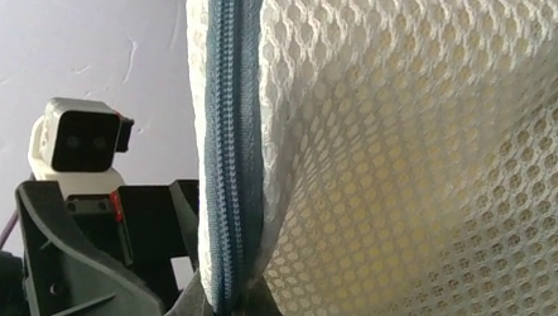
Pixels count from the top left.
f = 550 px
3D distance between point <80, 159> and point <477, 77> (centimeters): 28
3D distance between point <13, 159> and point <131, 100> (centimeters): 18
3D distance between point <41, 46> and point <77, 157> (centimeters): 46
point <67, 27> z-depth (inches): 29
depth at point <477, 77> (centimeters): 11
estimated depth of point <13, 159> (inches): 29
